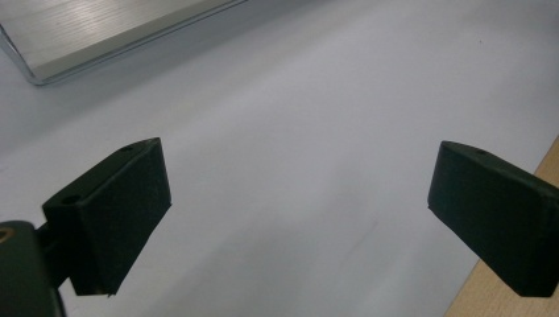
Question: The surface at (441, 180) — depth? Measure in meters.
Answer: 0.090m

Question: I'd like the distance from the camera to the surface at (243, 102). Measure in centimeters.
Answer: 18.8cm

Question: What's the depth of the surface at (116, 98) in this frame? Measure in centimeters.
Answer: 18.6cm

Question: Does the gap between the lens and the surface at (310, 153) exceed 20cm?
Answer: No

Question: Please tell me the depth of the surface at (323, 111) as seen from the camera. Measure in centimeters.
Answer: 18.6cm

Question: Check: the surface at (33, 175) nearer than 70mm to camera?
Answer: No

